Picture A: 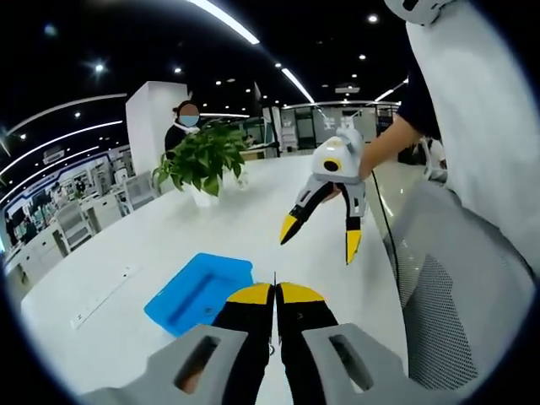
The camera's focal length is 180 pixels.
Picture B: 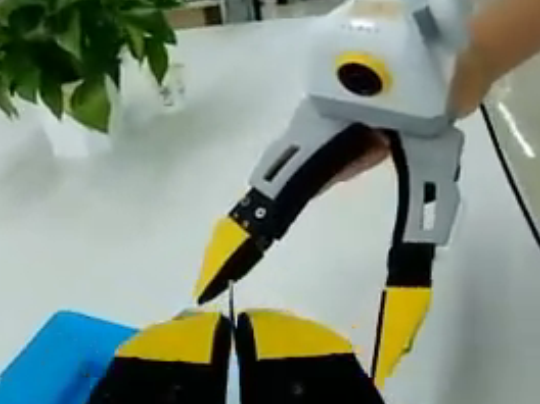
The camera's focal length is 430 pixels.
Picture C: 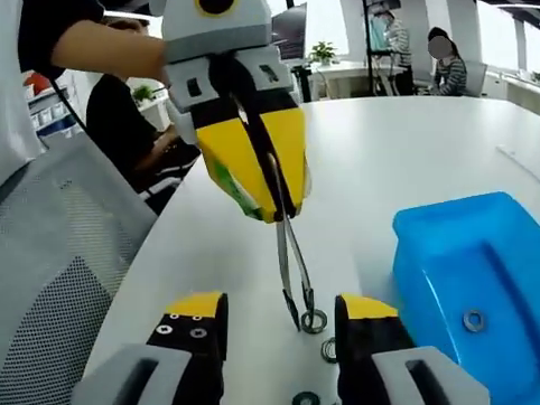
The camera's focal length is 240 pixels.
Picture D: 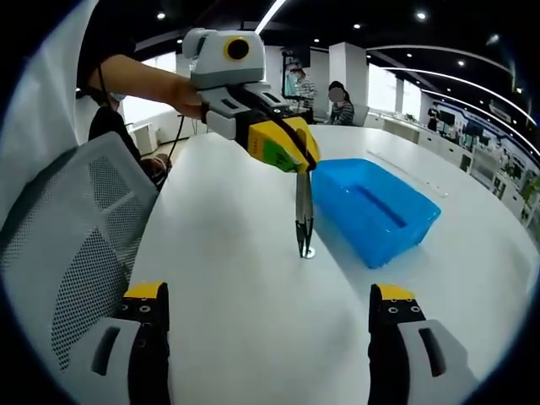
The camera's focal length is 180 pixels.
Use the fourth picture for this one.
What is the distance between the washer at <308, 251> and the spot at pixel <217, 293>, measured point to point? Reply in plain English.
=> Best guess: 0.10 meters.
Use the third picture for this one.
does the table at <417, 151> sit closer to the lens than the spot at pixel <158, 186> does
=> yep
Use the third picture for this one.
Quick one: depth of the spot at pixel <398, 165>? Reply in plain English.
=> Estimated at 0.29 meters.
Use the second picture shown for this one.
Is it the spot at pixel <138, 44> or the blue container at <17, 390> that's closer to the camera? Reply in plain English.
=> The blue container at <17, 390>.
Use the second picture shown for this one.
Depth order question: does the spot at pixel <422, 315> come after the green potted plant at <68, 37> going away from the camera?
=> nope
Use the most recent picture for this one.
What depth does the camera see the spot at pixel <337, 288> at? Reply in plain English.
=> It's roughly 0.14 meters from the lens.
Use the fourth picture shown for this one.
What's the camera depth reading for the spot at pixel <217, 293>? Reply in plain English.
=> I'd say 0.14 meters.
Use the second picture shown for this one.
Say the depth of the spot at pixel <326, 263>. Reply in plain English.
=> Estimated at 0.38 meters.
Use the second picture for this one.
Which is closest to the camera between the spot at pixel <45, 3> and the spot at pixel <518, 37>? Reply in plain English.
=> The spot at pixel <518, 37> is closest.
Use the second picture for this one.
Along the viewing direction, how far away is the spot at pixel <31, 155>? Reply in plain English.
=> It's roughly 0.67 meters from the lens.
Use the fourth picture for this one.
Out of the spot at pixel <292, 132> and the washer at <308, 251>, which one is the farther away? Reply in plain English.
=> I'd go with the washer at <308, 251>.
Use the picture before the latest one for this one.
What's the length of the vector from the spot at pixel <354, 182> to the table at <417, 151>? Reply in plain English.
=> Straight line: 0.14 meters.
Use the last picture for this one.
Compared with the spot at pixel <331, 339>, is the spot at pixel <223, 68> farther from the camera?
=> yep
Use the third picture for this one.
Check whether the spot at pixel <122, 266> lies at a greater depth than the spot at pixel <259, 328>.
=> yep
